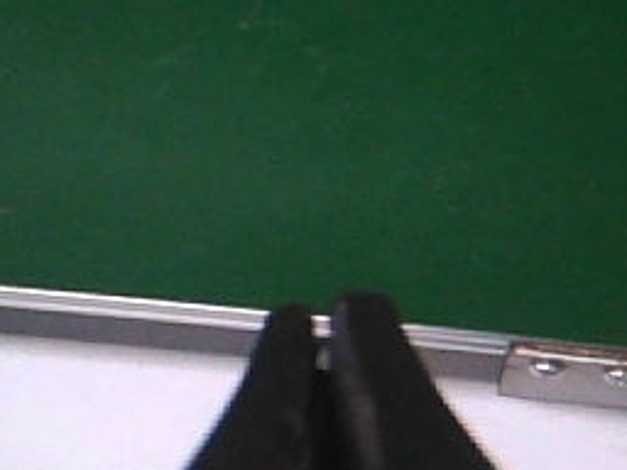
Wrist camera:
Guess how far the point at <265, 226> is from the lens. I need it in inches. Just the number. 10.9
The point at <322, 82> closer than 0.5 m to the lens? yes
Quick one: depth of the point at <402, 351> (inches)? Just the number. 4.1
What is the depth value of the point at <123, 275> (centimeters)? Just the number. 27.6
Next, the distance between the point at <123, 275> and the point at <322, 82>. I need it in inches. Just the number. 2.5
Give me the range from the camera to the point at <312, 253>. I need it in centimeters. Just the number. 27.4
